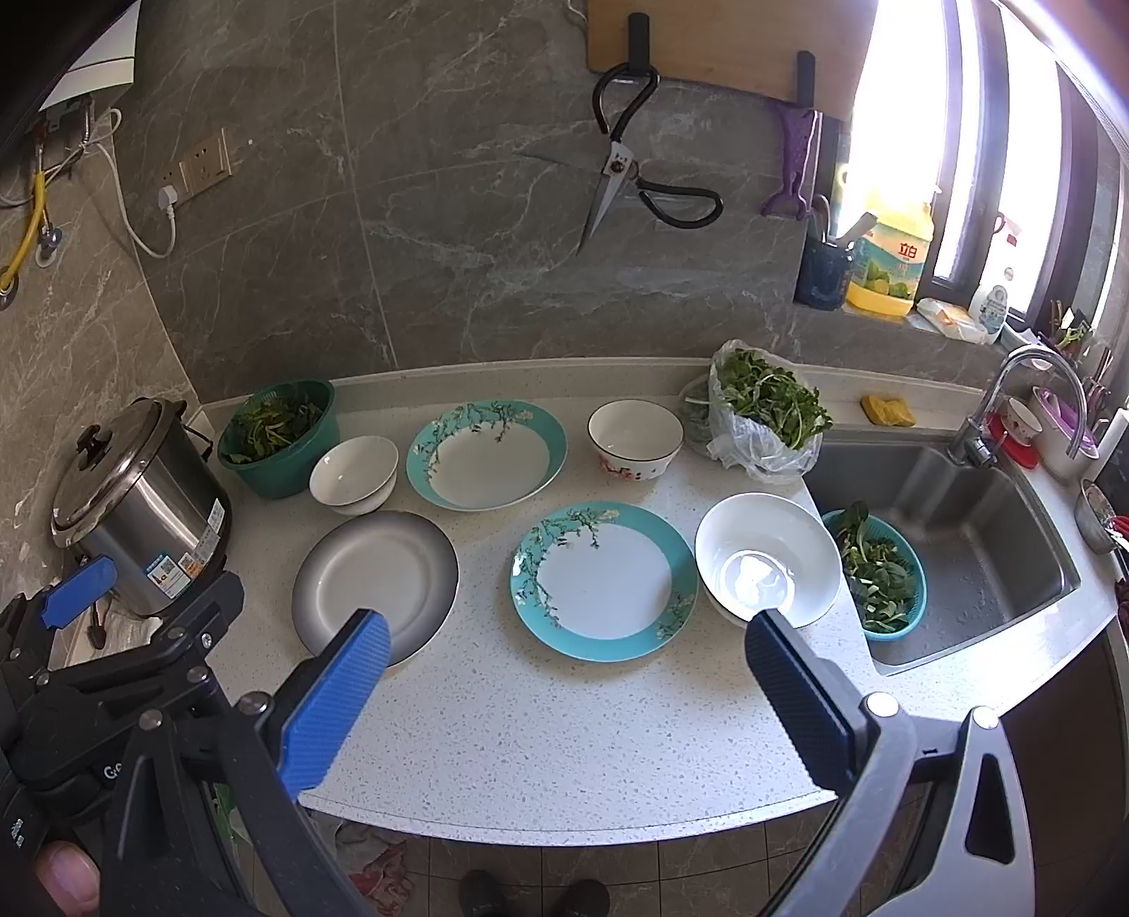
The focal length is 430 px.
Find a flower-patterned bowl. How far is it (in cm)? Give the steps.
Position in the image: (636, 438)
Edges: (590, 440), (683, 440)
Span in the image = 683 − 590 = 93 px
True span ≈ 11.2 cm
Distance from the camera = focal length × true span ÷ span in the image = 430 × 11.2 ÷ 93 = 51.8 cm
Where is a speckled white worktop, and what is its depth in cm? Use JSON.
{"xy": [565, 720], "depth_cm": 33.1}
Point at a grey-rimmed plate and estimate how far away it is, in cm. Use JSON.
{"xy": [376, 579], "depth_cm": 42.6}
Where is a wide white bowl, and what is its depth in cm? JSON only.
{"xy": [768, 568], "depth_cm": 42.5}
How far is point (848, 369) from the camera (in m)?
0.598
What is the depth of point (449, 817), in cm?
26.9
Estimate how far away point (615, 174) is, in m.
0.374
